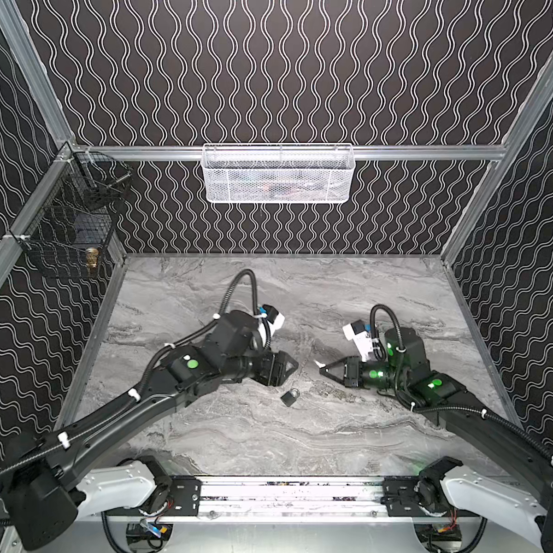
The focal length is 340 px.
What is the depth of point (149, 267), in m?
1.210
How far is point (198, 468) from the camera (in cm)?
80.0
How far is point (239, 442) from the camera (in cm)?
83.7
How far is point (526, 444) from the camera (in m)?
0.476
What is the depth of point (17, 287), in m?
0.748
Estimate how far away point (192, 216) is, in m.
1.141
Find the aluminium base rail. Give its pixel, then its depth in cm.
(221, 498), 76.9 cm
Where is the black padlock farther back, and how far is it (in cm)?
(289, 398), 89.5 cm
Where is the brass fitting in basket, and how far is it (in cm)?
(91, 252), 82.6 cm
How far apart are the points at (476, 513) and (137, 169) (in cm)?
112.7
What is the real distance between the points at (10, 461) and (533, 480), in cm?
66.1
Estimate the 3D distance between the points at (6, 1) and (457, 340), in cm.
134.5
